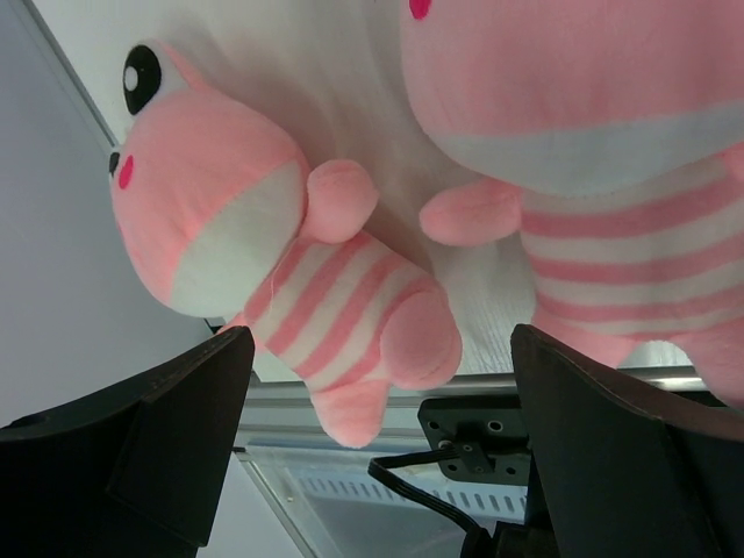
Would moving the gripper 90 millimetres in its pointing direction leave it still before the pink striped toy at (234, 231)? True or false? false
Is the pink striped toy at (234, 231) sitting left or right of the fingertips? left
